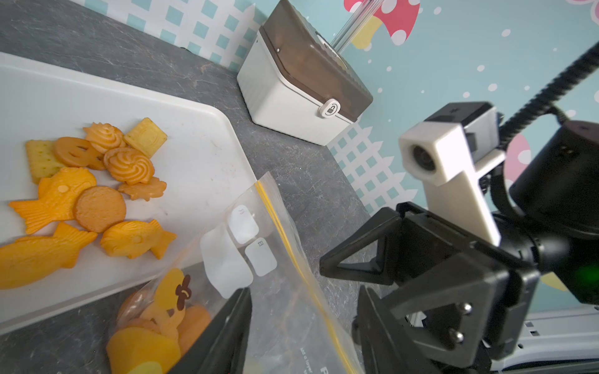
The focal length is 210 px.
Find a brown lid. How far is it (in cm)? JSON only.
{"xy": [314, 69], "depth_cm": 44.8}
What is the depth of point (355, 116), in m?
0.636
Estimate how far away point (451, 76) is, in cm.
57.9
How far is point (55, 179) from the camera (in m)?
0.188
